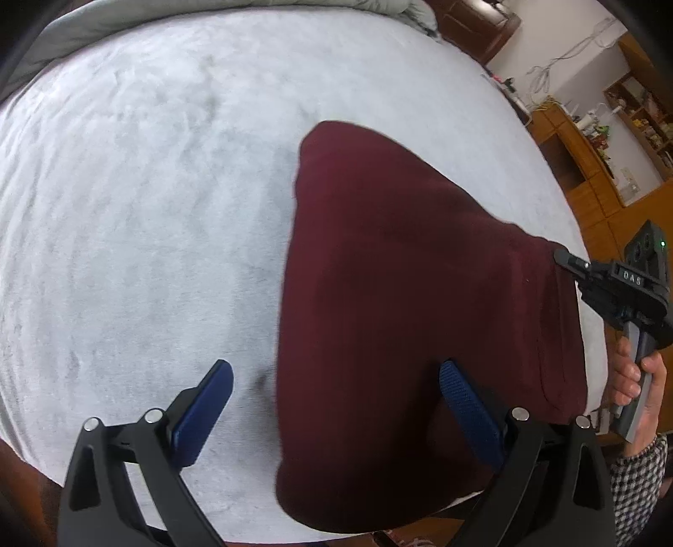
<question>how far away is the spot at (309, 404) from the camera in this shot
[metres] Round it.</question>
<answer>0.11 meters.</answer>
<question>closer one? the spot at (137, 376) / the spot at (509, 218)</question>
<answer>The spot at (137, 376).</answer>
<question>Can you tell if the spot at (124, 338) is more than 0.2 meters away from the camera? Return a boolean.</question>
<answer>False</answer>
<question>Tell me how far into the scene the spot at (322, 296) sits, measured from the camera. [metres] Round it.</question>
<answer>0.12 meters.</answer>
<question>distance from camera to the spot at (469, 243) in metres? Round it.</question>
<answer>0.15 meters.</answer>
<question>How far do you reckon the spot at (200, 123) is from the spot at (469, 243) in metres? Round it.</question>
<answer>0.23 meters.</answer>
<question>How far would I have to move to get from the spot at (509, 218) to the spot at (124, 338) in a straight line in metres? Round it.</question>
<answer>0.42 meters.</answer>
